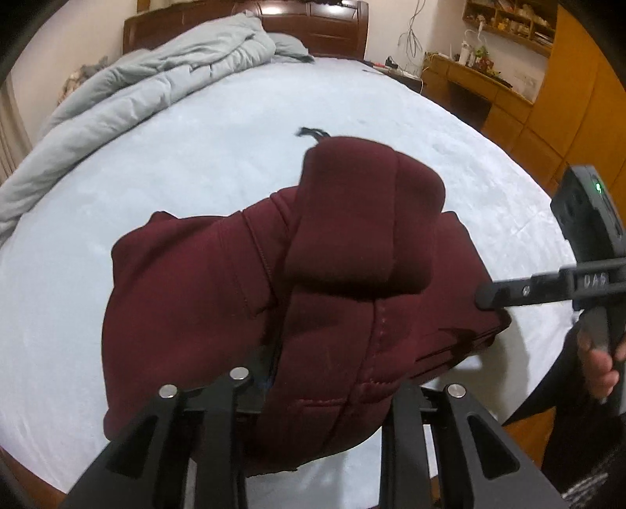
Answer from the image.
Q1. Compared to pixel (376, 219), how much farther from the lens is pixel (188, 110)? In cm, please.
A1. Pixel (188, 110) sits 41.5 centimetres further back.

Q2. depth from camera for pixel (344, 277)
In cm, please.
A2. Around 7.7 centimetres.

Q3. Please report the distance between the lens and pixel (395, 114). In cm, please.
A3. Estimated at 54.6 centimetres.

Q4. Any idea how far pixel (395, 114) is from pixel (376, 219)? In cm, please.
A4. About 65.6 centimetres apart.

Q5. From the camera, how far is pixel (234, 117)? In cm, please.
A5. 45.4 centimetres from the camera.

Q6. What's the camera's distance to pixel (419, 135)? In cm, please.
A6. Its depth is about 46.7 centimetres.

